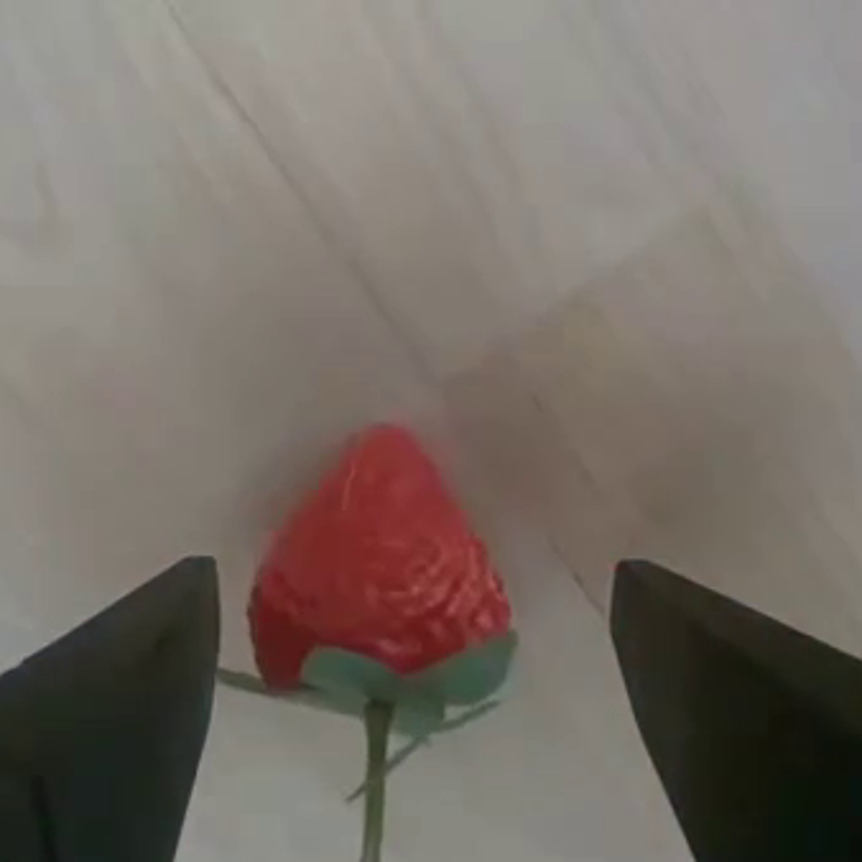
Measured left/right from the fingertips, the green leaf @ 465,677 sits 2 millimetres right.
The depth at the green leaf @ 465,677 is 98 millimetres.
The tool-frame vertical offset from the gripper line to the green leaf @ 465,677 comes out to 3 millimetres down.
